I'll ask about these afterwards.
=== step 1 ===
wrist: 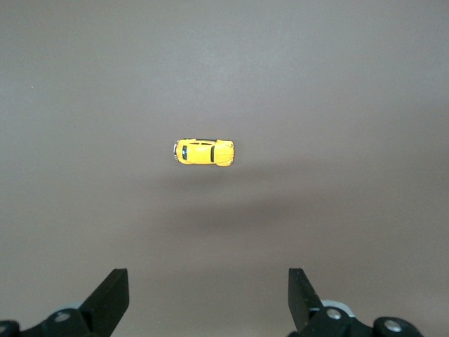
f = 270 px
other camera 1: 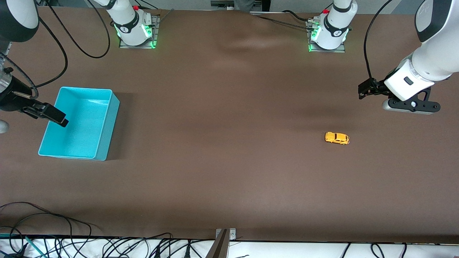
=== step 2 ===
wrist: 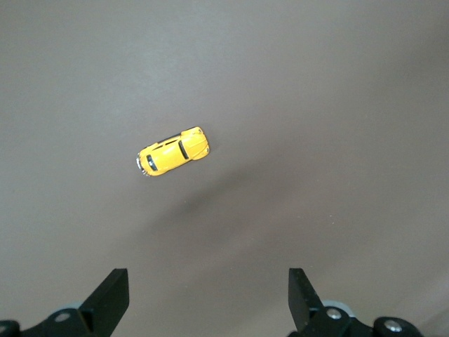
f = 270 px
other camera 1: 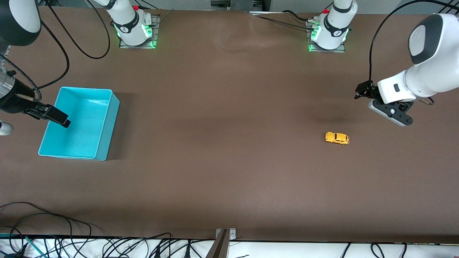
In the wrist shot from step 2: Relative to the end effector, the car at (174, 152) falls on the left.
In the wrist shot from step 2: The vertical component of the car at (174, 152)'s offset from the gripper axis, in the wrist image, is 7.0 cm up.
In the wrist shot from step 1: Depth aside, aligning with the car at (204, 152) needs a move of 2.9 cm to the left and 6.9 cm up.
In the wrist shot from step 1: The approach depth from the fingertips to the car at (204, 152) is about 32.0 cm.
